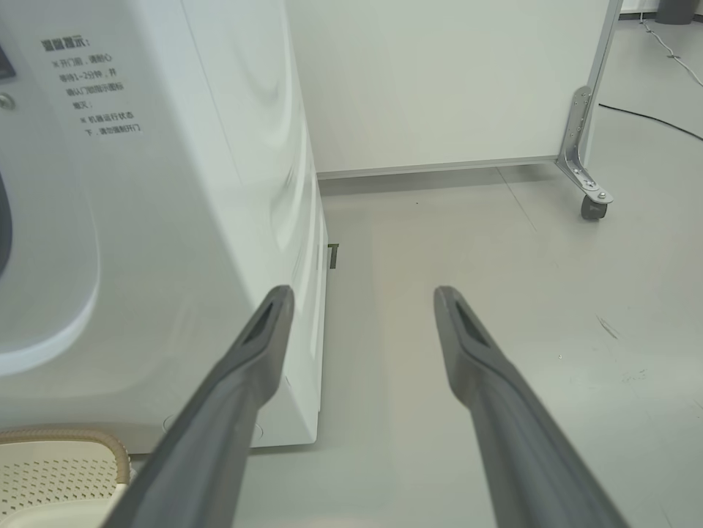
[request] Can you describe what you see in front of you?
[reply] A large white front-loading appliance with printed Chinese text stands on the left, with part of a pale perforated basket at its foot. Behind it is a white board on a wheeled metal frame, and the smooth grey floor stretches away to the right, where cables lie. Two grey gripper fingers reach in from the bottom.
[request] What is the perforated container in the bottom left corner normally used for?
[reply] A basket like that is normally used for holding or carrying things such as laundry.
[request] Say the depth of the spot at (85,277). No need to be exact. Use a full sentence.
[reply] From the viewpoint of this photo, the spot at (85,277) is 0.25 m away.
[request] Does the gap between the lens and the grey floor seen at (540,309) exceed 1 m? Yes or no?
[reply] no
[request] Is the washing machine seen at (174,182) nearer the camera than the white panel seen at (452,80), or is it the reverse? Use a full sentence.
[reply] Looking at the washing machine seen at (174,182) and the white panel seen at (452,80), the camera sits closer to the washing machine.
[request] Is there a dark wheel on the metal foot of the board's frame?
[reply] Yes, the metal foot has a dark wheel under it.
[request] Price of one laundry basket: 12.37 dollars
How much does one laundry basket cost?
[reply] 12.37 dollars
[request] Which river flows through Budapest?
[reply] The Danube flows through Budapest.
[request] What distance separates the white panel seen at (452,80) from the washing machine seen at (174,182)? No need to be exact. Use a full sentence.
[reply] The actual distance between the white panel seen at (452,80) and the washing machine seen at (174,182) is close to 0.67 m.
